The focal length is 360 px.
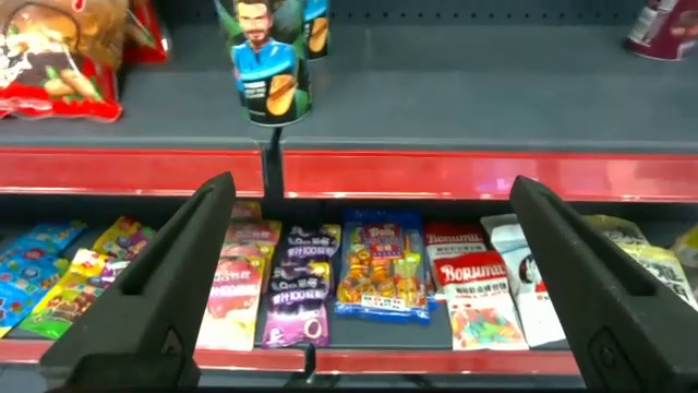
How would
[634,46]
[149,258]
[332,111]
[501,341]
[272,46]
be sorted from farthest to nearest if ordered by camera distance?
[501,341] > [634,46] > [332,111] > [272,46] > [149,258]

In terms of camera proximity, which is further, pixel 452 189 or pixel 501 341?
pixel 501 341

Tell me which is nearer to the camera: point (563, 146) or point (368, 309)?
point (563, 146)

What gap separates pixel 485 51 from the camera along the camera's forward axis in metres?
0.444

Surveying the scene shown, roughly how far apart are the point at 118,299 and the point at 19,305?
34.28 inches

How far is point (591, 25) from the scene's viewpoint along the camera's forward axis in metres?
0.504

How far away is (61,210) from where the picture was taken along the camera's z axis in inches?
31.56

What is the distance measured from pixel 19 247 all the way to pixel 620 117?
103.6cm

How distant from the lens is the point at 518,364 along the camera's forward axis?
606mm

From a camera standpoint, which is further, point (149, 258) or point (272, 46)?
point (272, 46)

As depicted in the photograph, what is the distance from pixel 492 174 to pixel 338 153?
0.129 metres

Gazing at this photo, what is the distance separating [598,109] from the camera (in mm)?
344

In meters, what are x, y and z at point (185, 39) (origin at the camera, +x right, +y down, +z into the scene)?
(-0.215, -0.216, 0.474)

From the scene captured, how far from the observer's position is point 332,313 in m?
0.627

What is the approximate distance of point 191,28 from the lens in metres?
0.500

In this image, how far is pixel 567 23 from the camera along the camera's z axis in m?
0.506

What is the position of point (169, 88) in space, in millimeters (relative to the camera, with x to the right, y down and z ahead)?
(-189, -120, 378)

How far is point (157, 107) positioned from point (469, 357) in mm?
578

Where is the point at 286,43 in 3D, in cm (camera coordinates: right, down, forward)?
(-4.9, -12.5, 28.1)

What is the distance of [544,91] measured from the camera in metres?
0.370

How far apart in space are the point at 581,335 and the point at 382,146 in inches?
8.90

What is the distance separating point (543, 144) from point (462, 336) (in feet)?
1.337

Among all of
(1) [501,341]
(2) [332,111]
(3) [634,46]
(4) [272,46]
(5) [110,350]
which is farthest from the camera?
(1) [501,341]
